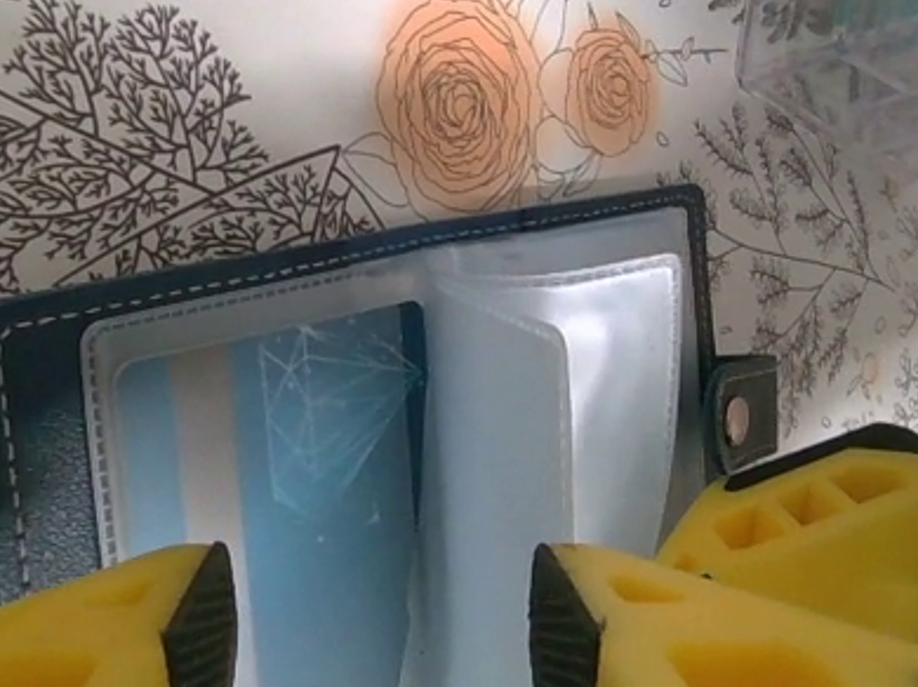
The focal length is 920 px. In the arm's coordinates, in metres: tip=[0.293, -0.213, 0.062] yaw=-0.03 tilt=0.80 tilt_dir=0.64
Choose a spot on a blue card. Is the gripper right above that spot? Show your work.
Blue card: pixel (311, 438)
Spot straight below the gripper: (180, 498)
Offset right in the image: about 0.023 m
Offset up in the image: about 0.005 m
Image right, in the arm's axes = (cos(yaw), sin(yaw)) = (cos(-0.03), sin(-0.03)) = (1.000, -0.030)
Image up, in the arm's axes = (-sin(yaw), cos(yaw)) = (0.030, 1.000)
Move = offset right * image right + offset up * image up = 0.023 * (1.000, -0.030) + 0.005 * (0.030, 1.000) = (0.023, 0.004) m
Target = tip + move = (0.293, -0.213) + (0.023, 0.004) = (0.316, -0.209) m
Length of the move = sqrt(0.023^2 + 0.004^2) = 0.023 m
Lined up (within 0.02 m)? 0.023 >= 0.02, so no
